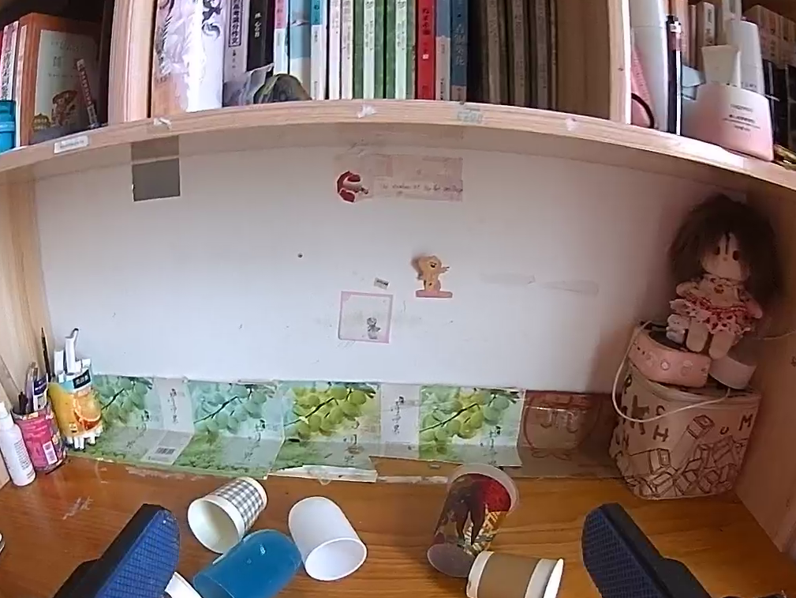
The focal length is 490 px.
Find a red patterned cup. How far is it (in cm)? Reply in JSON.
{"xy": [470, 515], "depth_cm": 49.0}
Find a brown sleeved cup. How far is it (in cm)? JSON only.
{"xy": [515, 585], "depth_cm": 41.1}
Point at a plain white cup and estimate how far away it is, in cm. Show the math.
Location: (325, 536)
Opposite edges: (297, 549), (352, 526)
Span in the image = sqrt((352 - 297)^2 + (549 - 526)^2) = 60 px
Actual span: about 6.2 cm
Distance from the camera = focal length * actual span / span in the image = 490 * 6.2 / 60 = 50.6 cm
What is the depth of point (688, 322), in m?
0.56
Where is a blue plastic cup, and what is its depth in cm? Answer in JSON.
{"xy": [248, 575], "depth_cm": 42.0}
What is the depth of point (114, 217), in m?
0.63
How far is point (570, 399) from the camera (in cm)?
69.8
